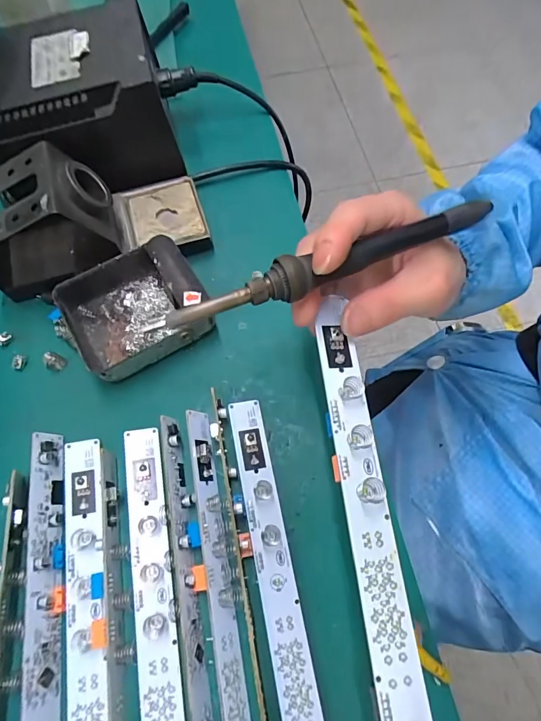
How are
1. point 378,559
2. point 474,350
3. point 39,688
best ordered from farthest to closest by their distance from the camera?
1. point 474,350
2. point 39,688
3. point 378,559

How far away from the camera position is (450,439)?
37.6cm

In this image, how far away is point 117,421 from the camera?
0.915 ft

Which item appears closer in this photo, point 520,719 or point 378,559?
point 378,559

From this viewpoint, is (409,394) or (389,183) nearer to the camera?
(409,394)

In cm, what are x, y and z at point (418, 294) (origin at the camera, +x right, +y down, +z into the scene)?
(8.1, -3.6, 21.9)

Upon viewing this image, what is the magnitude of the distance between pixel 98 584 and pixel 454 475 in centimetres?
29.5

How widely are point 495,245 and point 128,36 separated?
29.2 cm

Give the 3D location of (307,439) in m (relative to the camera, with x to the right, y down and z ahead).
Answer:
(0.025, 0.053, 0.270)

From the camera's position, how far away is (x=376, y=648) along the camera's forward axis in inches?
6.57

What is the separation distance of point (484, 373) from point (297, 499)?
0.864ft

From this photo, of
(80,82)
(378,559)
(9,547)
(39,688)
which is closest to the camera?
(378,559)

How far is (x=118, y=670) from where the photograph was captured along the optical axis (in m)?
0.211

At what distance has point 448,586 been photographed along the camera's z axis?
0.329 meters

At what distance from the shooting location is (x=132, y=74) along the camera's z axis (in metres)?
0.275

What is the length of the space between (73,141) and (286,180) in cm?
17.5

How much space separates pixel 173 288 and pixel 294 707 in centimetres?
25.4

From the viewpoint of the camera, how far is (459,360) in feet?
1.425

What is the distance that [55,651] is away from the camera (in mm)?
221

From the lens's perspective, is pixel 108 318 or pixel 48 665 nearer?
pixel 48 665

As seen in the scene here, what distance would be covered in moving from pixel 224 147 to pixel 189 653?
0.419m

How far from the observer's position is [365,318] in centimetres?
21.6

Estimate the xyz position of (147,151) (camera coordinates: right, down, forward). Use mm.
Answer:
(-97, -165, 315)
